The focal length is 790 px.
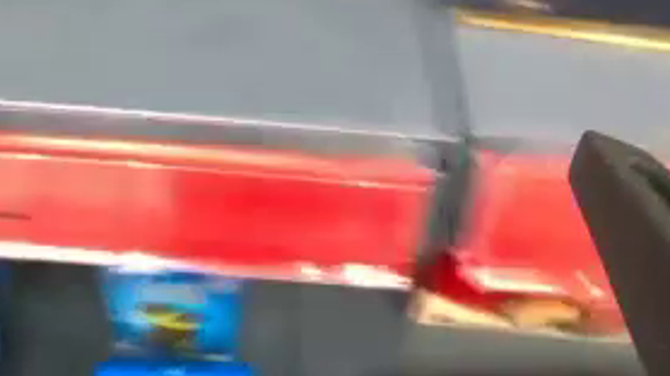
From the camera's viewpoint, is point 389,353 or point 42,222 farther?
point 389,353

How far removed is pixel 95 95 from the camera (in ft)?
0.755

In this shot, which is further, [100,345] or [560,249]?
[100,345]

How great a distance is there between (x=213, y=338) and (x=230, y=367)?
11.1 cm

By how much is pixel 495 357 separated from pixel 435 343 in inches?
1.93

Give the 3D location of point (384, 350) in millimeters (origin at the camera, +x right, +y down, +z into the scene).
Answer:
(38, 133, 659)

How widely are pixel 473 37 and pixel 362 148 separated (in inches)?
2.48

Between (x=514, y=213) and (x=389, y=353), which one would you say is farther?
(x=389, y=353)

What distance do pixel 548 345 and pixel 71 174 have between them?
1.767 feet

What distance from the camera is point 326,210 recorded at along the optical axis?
23.9 cm

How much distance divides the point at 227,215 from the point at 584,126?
0.110 metres

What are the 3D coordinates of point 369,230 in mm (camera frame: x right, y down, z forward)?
(10, 13, 244)

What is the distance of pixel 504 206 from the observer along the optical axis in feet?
0.808

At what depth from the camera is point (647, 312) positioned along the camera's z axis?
11.2 cm

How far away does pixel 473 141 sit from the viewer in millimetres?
241

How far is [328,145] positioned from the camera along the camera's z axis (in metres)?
0.235

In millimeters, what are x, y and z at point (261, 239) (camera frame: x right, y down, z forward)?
(-23, 16, 242)

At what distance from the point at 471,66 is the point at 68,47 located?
12.8cm

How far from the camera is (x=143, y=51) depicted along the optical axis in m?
0.244

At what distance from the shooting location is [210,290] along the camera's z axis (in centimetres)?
56.2

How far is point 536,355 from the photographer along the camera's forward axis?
677 mm
